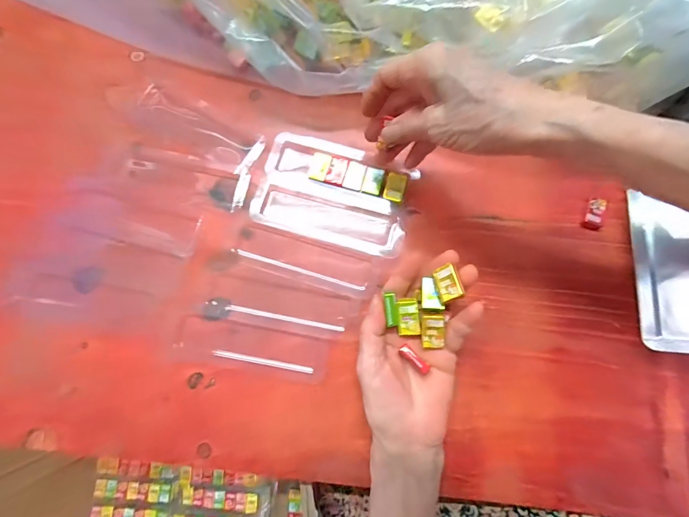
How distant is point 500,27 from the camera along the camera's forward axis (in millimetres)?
284

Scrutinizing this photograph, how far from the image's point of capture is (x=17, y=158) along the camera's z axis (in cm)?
33.5

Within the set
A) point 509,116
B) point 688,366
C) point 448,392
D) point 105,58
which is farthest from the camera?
point 105,58

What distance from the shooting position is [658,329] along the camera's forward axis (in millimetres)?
269

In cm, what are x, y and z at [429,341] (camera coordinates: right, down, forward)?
(6.3, 6.2, 25.4)

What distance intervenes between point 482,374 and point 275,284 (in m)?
0.190

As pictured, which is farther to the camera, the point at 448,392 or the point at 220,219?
the point at 220,219

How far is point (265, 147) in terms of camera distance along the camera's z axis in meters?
0.323

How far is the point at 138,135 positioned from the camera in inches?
13.39

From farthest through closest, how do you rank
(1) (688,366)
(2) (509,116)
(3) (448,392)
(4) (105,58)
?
(4) (105,58) > (1) (688,366) > (3) (448,392) > (2) (509,116)

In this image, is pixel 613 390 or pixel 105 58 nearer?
pixel 613 390

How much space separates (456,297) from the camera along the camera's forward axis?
23.7 cm

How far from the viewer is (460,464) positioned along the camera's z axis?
274 millimetres

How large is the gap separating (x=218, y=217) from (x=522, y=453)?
12.89 inches

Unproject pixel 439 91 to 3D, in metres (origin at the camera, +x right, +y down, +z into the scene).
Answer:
(0.057, -0.100, 0.206)

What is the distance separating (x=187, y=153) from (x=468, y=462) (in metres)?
0.365

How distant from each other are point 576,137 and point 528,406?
0.728ft

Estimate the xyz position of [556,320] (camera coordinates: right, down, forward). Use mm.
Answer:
(186, 54, 302)

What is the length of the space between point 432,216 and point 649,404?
0.769 ft

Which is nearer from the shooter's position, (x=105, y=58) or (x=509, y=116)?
(x=509, y=116)

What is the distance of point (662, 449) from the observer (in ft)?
0.894

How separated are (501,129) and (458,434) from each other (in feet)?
0.751

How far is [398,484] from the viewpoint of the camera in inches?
9.60
